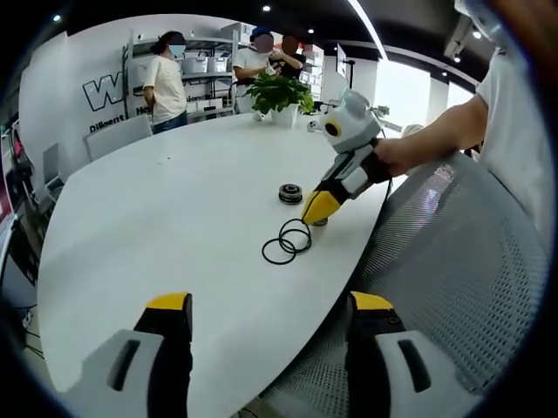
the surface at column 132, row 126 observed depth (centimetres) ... 80.5
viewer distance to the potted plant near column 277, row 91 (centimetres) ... 77.2
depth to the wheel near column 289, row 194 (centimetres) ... 31.4
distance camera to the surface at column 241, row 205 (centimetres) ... 31.6
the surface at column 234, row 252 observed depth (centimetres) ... 23.2
